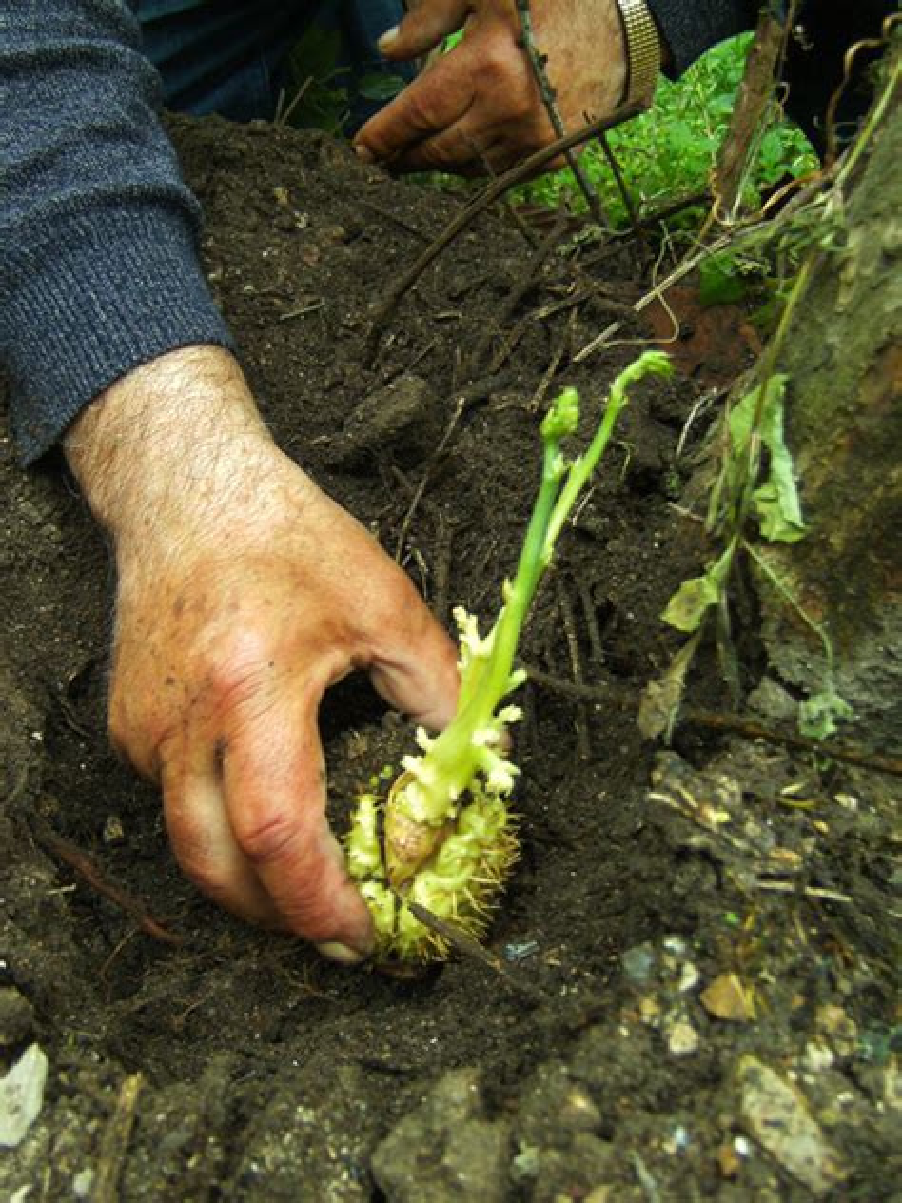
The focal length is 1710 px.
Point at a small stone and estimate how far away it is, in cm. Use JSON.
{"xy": [788, 1127], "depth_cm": 47.2}
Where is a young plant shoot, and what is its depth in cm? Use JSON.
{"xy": [472, 762], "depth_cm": 56.5}
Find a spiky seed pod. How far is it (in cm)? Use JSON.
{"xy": [436, 876], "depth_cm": 59.2}
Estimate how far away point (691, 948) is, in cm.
50.4
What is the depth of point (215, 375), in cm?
69.9
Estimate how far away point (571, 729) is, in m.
0.618
